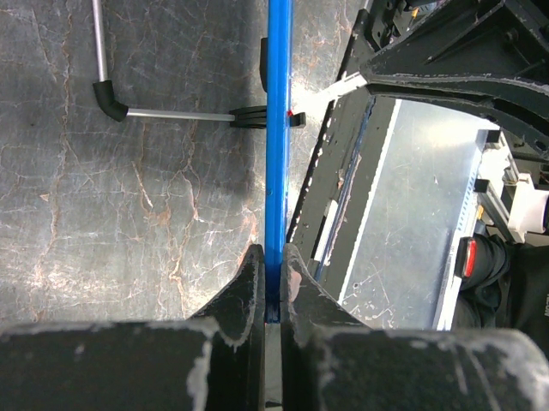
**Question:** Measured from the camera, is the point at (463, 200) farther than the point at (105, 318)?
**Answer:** yes

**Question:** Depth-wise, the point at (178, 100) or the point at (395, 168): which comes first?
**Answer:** the point at (178, 100)

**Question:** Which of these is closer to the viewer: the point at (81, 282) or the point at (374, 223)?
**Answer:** the point at (81, 282)

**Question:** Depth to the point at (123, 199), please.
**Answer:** roughly 9.6 inches

